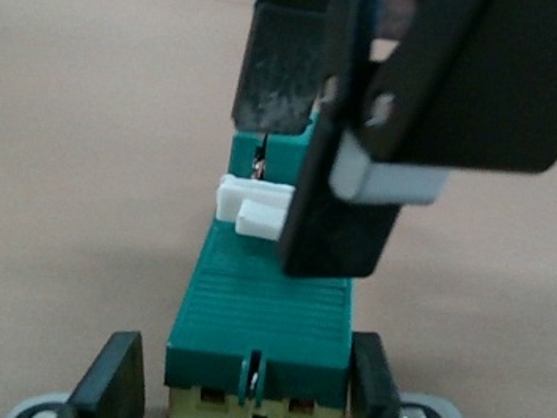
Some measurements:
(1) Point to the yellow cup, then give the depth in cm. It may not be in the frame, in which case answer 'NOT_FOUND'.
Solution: NOT_FOUND
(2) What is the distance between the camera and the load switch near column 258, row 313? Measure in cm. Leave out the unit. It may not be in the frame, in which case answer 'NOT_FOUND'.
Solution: 15.2
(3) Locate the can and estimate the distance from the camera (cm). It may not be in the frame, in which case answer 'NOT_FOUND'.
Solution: NOT_FOUND
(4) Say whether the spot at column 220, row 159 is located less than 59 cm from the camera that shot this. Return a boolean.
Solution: True
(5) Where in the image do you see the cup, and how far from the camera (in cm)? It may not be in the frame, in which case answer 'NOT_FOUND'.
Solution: NOT_FOUND
